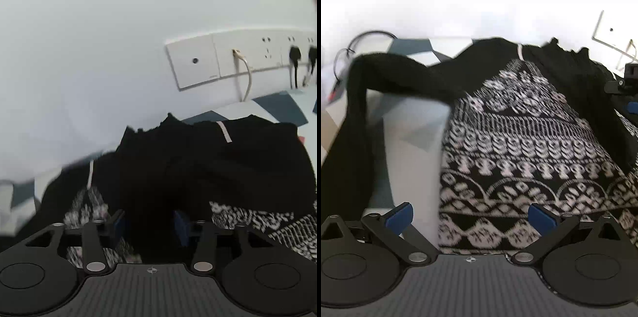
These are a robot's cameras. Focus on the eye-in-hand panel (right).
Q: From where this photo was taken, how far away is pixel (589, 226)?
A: 8.0 cm from the camera.
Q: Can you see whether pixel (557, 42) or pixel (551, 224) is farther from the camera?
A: Pixel (557, 42) is the farther one.
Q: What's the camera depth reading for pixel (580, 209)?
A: Close to 18.3 cm.
